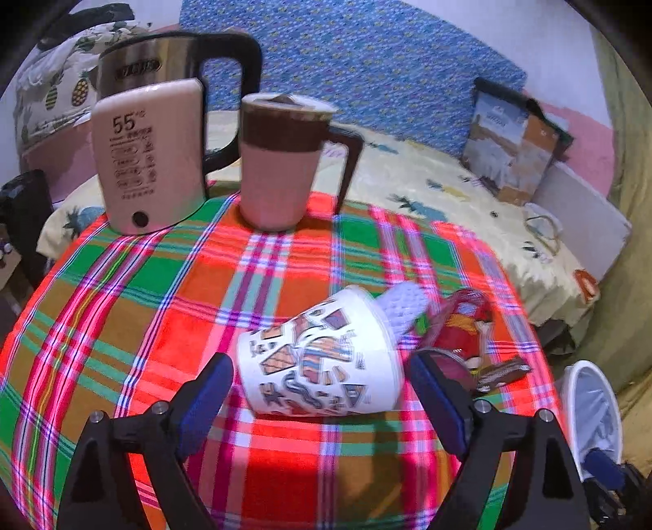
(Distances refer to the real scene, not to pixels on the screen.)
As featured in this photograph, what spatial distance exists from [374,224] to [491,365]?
211 millimetres

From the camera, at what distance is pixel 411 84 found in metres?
0.916

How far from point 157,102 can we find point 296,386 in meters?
0.253

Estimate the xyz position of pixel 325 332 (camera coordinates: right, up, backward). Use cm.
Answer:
(0.1, -2.4, -12.5)

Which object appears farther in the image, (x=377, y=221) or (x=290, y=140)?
(x=377, y=221)

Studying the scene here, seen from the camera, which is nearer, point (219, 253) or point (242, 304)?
point (242, 304)

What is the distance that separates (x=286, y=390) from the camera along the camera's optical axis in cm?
11.4

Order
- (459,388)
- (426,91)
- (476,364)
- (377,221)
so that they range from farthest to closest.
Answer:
1. (426,91)
2. (377,221)
3. (476,364)
4. (459,388)

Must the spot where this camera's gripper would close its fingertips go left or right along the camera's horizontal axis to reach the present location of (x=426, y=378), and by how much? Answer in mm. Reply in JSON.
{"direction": "right", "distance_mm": 42}

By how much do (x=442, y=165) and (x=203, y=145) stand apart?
1.137 meters

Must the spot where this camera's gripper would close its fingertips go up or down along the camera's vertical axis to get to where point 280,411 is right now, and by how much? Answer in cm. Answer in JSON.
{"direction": "down", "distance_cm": 3.2}

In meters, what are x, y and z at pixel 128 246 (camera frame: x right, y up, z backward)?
(-0.203, 0.040, -0.202)

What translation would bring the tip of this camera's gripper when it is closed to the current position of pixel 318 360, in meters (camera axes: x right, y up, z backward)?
(-0.002, -0.001, 0.013)

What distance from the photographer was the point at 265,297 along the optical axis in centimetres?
19.7

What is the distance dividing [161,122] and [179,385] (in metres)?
0.224

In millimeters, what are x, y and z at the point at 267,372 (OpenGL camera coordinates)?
(-27, -42, -115)

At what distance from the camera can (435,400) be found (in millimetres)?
81

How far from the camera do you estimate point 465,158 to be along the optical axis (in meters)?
1.140

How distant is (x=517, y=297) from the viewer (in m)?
0.274

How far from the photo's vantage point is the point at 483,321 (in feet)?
0.513

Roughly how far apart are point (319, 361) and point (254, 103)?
202mm

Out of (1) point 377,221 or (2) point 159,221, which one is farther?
(1) point 377,221

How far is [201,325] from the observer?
166 mm

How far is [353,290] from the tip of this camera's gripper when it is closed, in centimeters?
4.3

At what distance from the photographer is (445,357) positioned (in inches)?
5.35

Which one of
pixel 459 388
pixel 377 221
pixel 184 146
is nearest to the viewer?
pixel 459 388

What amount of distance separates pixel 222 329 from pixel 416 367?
0.132 m
